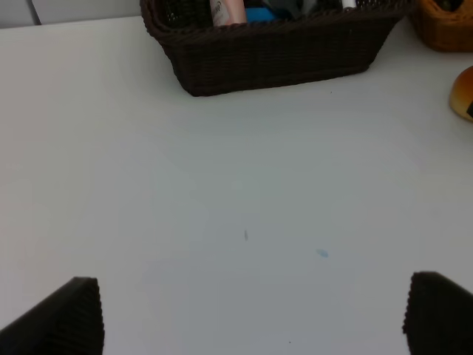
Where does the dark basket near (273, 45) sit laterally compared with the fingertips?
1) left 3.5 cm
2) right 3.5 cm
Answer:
2
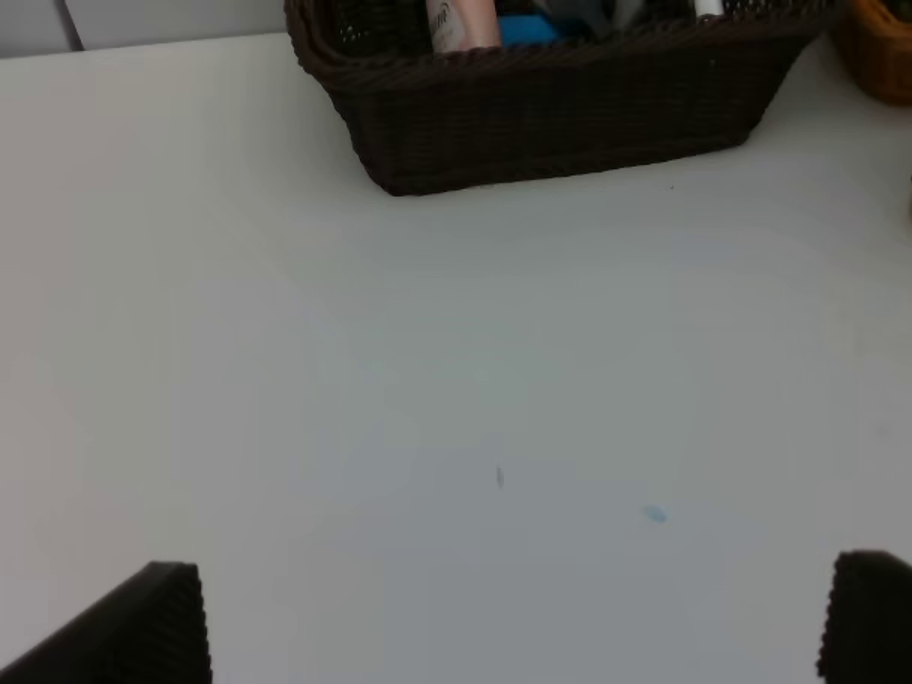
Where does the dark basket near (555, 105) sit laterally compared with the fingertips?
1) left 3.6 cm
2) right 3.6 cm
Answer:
2
